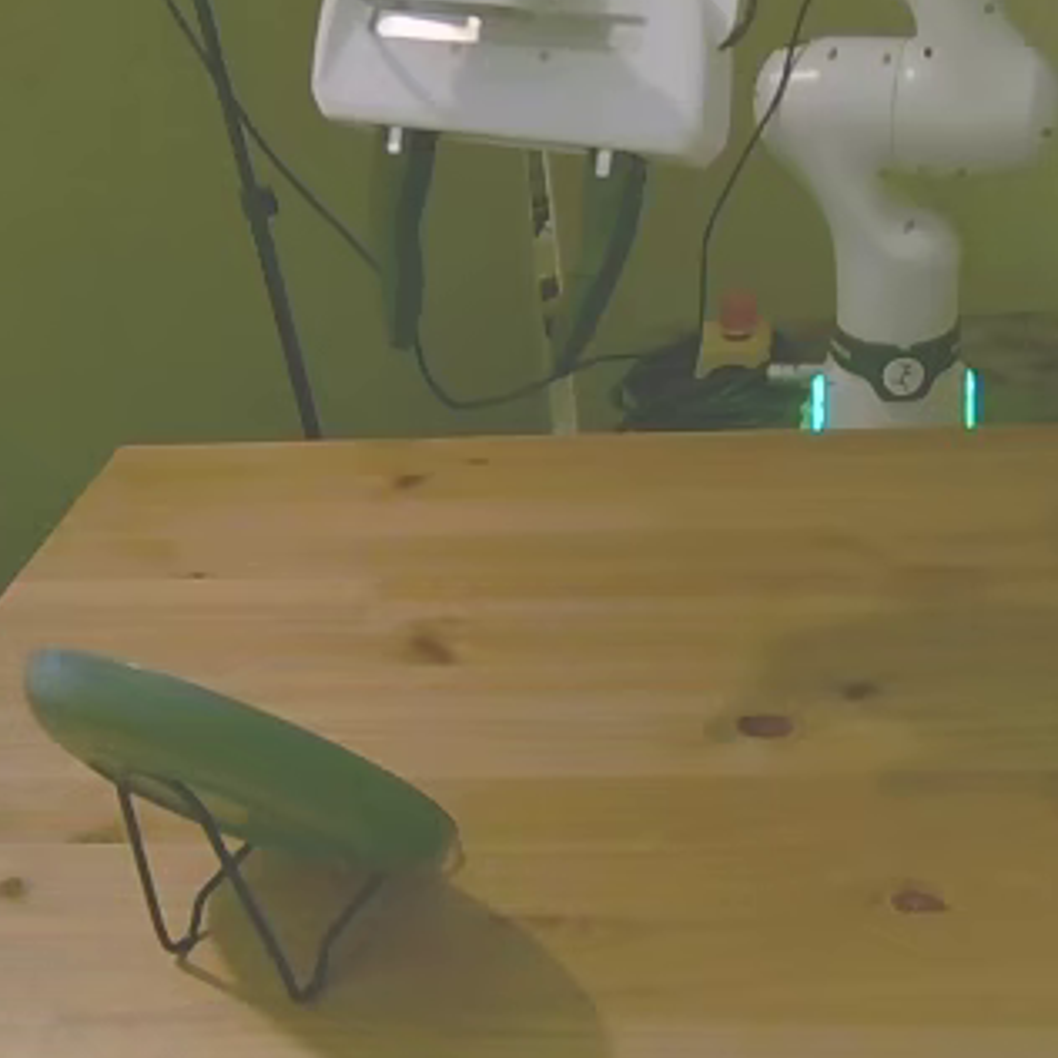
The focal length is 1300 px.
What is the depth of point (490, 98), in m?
0.570
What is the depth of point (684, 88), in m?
0.536
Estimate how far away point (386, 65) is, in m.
0.589
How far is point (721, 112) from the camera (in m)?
0.554
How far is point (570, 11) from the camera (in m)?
0.556
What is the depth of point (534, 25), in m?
0.563
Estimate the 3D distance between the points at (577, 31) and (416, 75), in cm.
8.0
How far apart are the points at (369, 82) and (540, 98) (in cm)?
9.0
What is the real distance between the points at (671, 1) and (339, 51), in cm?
16.6
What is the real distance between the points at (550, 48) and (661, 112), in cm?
6.1
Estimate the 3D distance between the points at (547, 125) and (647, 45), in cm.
5.6
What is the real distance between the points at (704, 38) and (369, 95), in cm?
16.5
